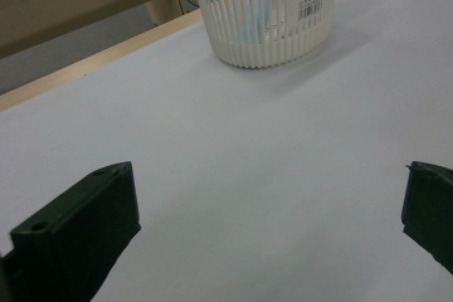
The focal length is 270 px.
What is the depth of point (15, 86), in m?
1.78
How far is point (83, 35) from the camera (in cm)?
215.8
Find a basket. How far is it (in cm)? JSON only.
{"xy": [267, 32], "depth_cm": 27.0}
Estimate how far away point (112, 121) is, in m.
0.28
